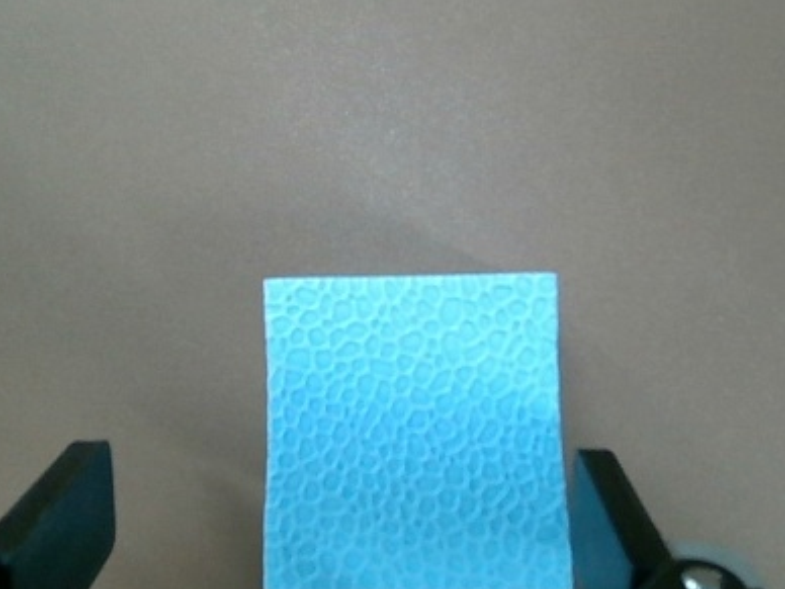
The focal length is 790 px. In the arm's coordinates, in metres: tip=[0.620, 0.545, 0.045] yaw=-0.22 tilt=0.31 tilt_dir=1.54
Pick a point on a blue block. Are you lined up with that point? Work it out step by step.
Blue block: pixel (417, 430)
Spot straight below the gripper: (350, 464)
Offset right in the picture ≈ 0.015 m
Offset up in the picture ≈ 0.007 m
Picture right, in the arm's axes = (cos(yaw), sin(yaw)) = (cos(-0.22), sin(-0.22)) = (0.976, -0.218)
Picture up, in the arm's axes = (-sin(yaw), cos(yaw)) = (0.218, 0.976)
Move = offset right × picture right + offset up × picture up = 0.015 × (0.976, -0.218) + 0.007 × (0.218, 0.976) = (0.016, 0.004) m
Goal = tip + move = (0.620, 0.545) + (0.016, 0.004) = (0.636, 0.549) m
Length of the move = √(0.016² + 0.004²) = 0.016 m
Lined up (within 0.02 m)? 0.016 < 0.02, so yes
